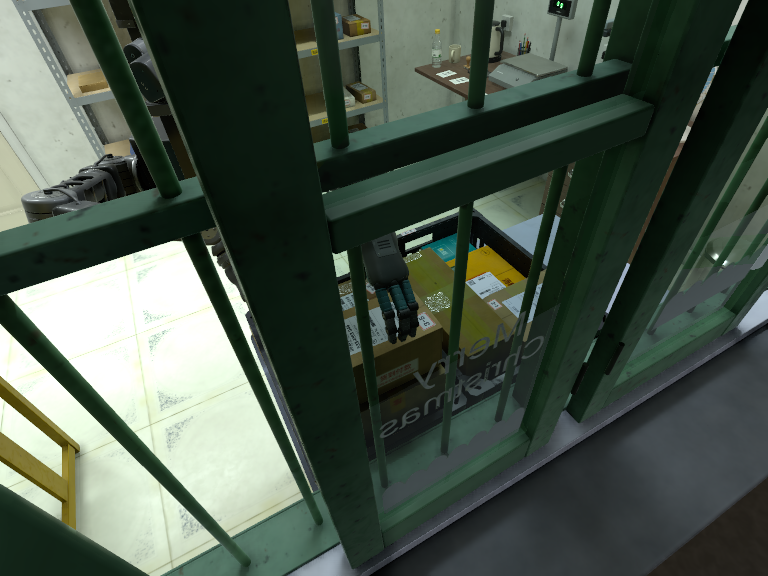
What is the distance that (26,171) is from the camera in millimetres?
2711

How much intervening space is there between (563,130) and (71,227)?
32.2cm

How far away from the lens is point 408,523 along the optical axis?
0.643 m

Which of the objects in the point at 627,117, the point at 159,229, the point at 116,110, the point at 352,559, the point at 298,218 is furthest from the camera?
the point at 116,110

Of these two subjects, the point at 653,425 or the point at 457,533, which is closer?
the point at 457,533

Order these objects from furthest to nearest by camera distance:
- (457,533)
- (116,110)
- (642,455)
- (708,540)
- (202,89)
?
(116,110), (708,540), (642,455), (457,533), (202,89)

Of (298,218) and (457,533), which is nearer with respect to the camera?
(298,218)

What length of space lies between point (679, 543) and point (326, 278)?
73.8 cm

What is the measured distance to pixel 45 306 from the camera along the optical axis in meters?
2.513

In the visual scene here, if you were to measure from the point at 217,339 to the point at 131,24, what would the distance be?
5.178ft

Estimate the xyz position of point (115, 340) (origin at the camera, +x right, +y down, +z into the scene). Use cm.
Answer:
(-140.8, 27.5, 229.7)

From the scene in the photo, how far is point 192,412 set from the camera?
1.962 m

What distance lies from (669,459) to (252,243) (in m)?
0.832

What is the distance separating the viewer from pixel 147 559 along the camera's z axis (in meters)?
1.546

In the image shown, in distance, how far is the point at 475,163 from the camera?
0.283m

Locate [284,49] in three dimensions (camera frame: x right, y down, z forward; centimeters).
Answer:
(-4.1, -9.8, 17.9)

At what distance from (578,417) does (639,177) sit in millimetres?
528

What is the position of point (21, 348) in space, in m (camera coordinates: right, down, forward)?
(-1.896, 0.317, 2.292)

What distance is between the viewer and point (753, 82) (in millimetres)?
378

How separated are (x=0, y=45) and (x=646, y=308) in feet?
10.592

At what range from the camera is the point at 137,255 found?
2.810 meters

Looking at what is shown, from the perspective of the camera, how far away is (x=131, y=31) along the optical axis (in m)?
0.987

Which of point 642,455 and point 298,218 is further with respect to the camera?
point 642,455
